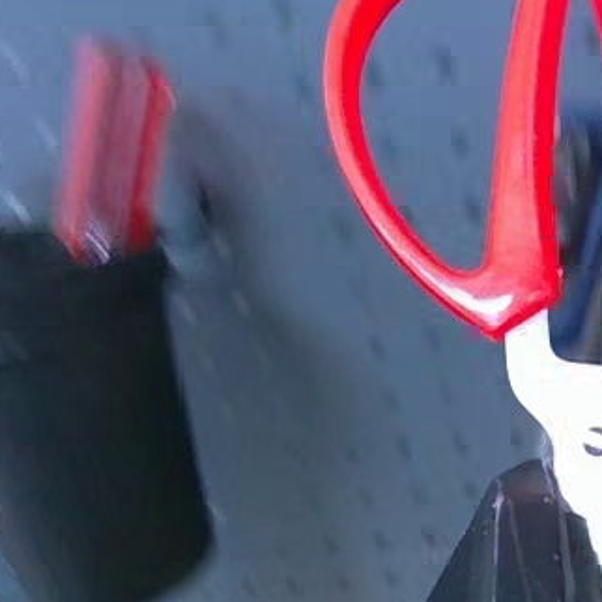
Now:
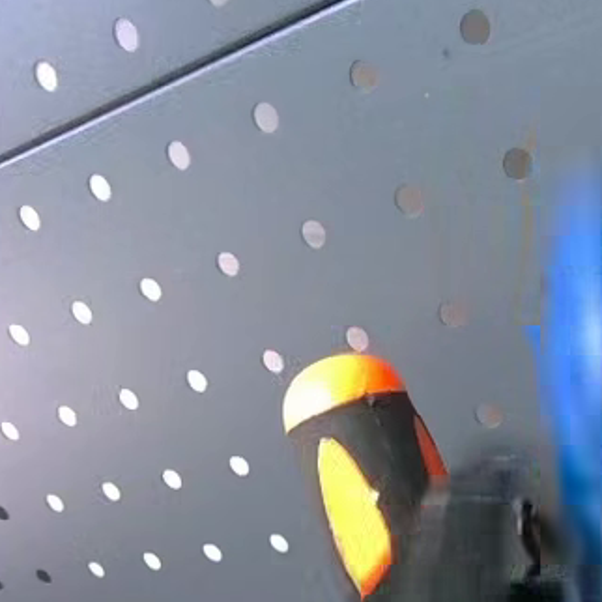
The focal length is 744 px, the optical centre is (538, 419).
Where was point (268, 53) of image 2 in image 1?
out of view
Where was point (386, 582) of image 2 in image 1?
on the gripper
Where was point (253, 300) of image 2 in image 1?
out of view
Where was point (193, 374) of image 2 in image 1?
out of view
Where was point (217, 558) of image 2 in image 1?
out of view
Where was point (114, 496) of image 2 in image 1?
out of view
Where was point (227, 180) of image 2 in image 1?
out of view
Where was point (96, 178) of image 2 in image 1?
out of view
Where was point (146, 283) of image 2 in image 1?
out of view
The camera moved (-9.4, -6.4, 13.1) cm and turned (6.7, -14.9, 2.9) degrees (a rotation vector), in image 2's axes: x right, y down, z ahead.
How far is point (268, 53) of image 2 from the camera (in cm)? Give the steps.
Match in image 1: out of view, so can't triangulate
Depth by eye ≈ 14.8 cm
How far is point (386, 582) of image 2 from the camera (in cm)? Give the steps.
Match in image 1: it moves with the camera, so can't triangulate
Depth by eye ≈ 7.3 cm
